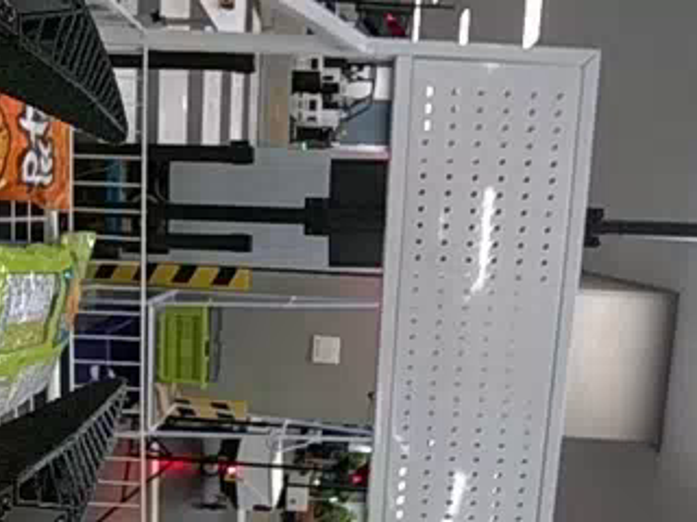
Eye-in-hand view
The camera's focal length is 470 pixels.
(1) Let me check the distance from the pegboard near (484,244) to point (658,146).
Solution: 2.385 meters
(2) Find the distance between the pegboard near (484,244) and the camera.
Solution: 0.469 meters
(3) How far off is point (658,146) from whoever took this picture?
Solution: 2.359 meters
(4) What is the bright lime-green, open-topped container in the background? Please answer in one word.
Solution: Crate
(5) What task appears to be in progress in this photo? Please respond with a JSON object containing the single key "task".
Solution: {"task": "handling packaged goods in a wire basket or rack"}
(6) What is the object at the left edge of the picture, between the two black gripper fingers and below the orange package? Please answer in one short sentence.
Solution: It is a green plastic package.
